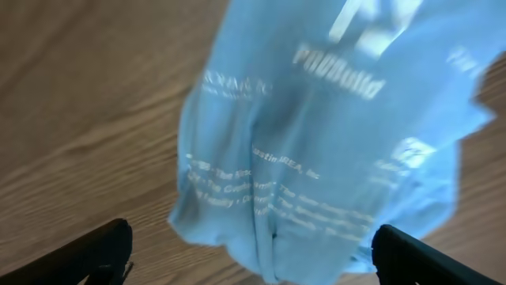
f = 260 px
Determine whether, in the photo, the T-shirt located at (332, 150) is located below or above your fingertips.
above

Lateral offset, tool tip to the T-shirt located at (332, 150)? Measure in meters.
right: 0.049 m

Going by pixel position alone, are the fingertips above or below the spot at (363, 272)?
above

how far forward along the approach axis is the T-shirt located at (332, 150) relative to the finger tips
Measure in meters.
0.071 m

